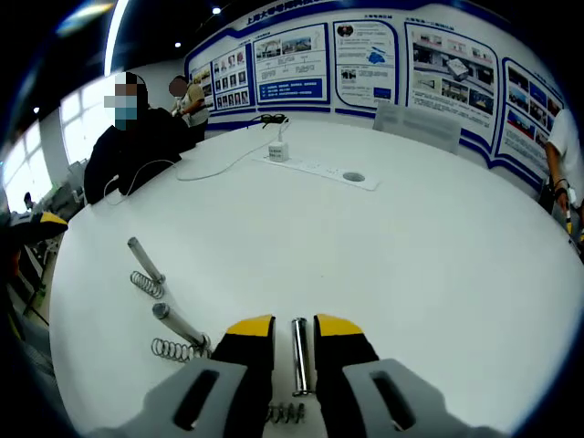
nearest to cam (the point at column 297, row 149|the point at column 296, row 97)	the point at column 297, row 149
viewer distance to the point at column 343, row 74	1.5 metres
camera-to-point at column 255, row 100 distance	2.4 metres
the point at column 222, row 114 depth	3.0 metres
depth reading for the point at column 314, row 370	0.1 metres
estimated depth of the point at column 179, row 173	0.4 metres
